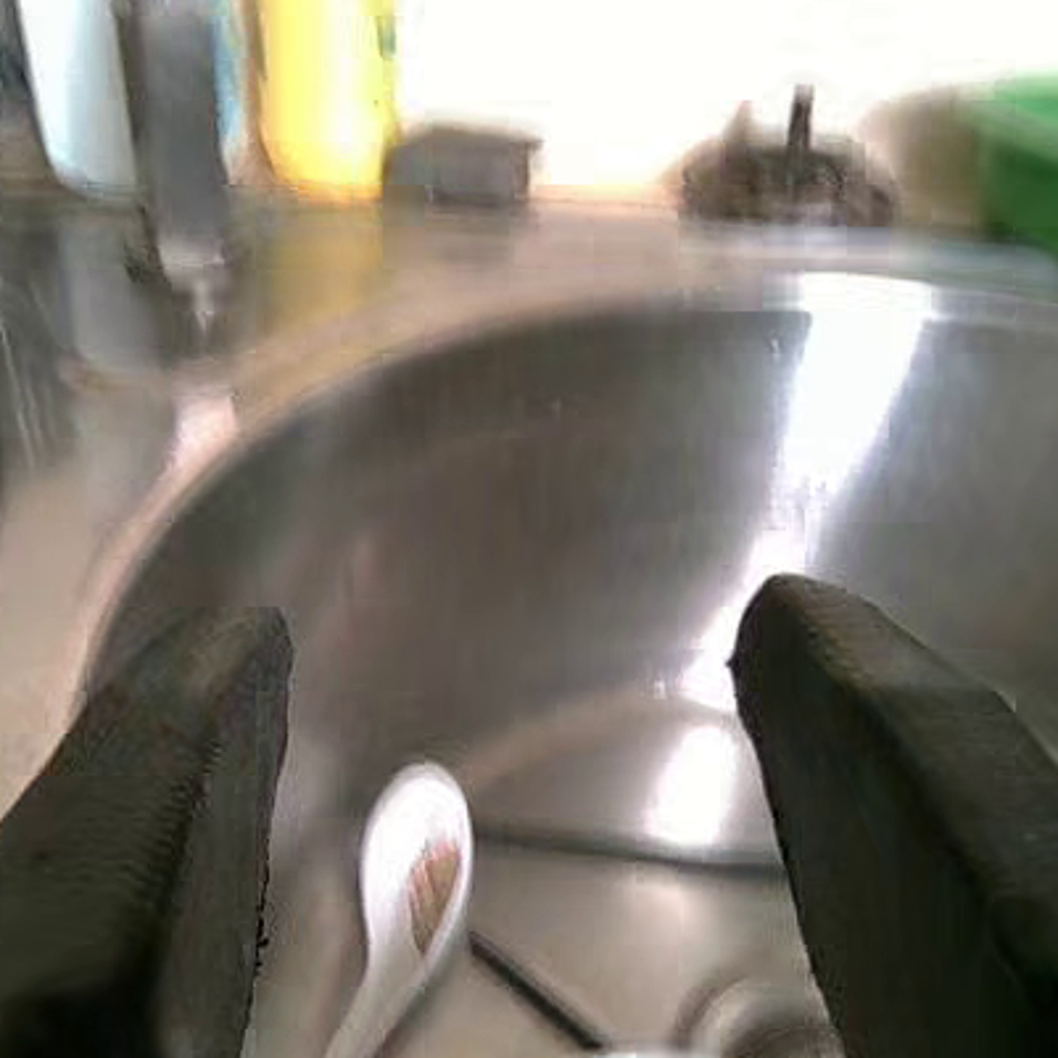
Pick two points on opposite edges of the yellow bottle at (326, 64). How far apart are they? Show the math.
Real size ≈ 4.8 cm
Endpoints: (259, 64), (394, 64)
Size in the image = 394 − 259 = 135 px
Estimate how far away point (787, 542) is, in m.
0.358
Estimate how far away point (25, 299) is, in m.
0.321
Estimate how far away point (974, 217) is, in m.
0.374
